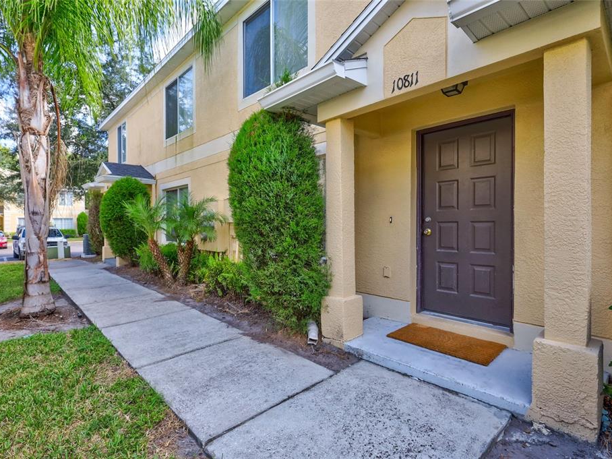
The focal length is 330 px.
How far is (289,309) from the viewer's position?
3.82 metres

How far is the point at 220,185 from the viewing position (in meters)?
7.23

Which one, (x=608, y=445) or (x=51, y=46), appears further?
(x=51, y=46)

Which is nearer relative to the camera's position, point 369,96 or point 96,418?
point 96,418

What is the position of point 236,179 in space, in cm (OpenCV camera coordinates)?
(-86, -63, 412)

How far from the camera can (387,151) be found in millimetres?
4311

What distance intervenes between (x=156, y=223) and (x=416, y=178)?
18.8ft

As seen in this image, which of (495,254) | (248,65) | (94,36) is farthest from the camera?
(248,65)

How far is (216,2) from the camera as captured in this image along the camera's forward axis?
21.6 ft

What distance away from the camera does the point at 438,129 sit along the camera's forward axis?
156 inches

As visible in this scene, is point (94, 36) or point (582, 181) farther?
point (94, 36)

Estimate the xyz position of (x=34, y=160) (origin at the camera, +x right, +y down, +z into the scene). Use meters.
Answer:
(-3.92, -1.00, 4.84)

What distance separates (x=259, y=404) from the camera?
101 inches

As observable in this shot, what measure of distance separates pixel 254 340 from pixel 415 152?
121 inches

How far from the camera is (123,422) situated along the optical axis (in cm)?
242

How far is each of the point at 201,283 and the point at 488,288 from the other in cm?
530

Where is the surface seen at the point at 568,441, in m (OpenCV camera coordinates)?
(1.73, 1.39, 2.10)

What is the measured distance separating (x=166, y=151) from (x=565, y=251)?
976 centimetres

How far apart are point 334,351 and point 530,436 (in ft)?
6.03

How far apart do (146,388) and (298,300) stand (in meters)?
1.65

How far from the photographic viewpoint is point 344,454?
201 cm

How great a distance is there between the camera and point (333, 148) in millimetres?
3622

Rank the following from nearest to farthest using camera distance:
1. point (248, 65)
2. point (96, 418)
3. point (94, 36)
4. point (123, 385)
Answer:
point (96, 418)
point (123, 385)
point (94, 36)
point (248, 65)
